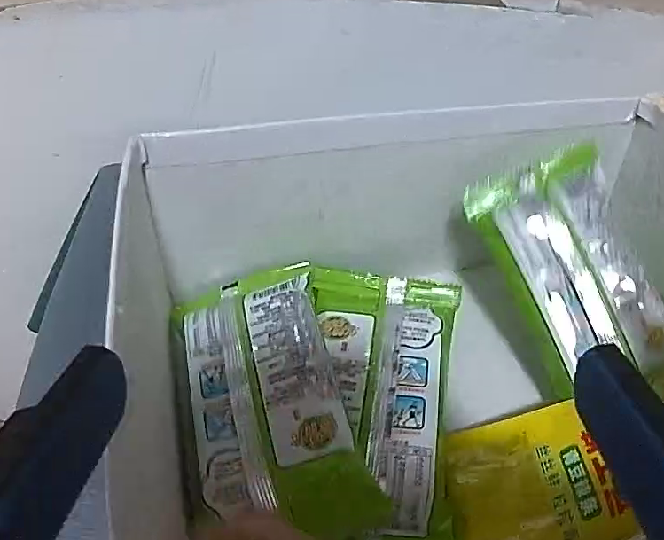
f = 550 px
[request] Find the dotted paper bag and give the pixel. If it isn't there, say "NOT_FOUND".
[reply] NOT_FOUND
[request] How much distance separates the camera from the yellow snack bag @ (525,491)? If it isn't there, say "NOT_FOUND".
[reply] About 0.213 metres
